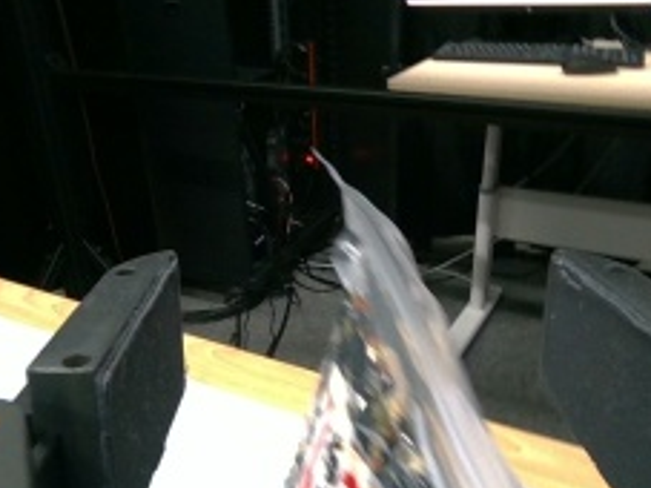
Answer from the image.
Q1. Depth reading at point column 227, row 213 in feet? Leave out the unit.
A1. 5.9

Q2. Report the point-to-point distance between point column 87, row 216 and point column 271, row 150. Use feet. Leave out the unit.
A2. 2.1

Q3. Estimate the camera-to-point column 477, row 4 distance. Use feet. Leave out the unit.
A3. 5.0

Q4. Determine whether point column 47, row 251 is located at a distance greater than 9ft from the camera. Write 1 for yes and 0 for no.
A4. 0

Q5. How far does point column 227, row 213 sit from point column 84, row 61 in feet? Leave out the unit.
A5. 1.8

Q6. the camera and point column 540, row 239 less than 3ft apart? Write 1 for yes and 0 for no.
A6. 0

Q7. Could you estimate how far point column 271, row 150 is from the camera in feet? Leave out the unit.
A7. 6.6

